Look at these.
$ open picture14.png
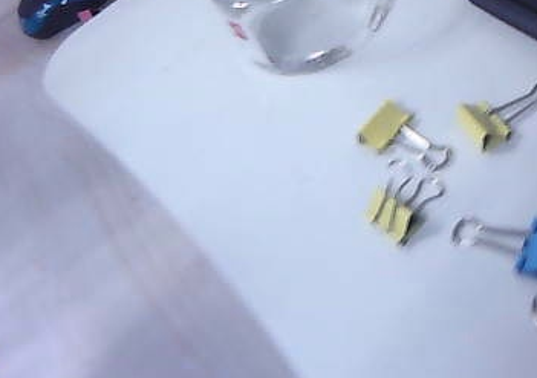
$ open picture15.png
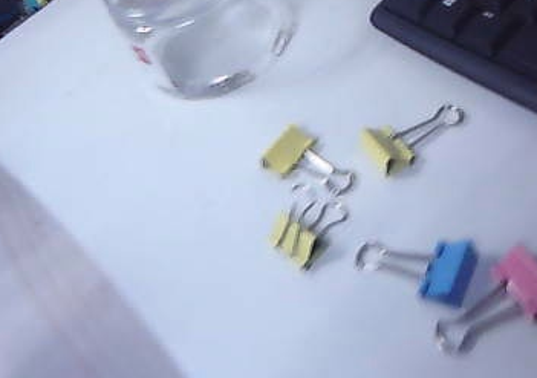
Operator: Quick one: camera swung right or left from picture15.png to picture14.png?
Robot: left
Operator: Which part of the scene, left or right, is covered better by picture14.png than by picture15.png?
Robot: left
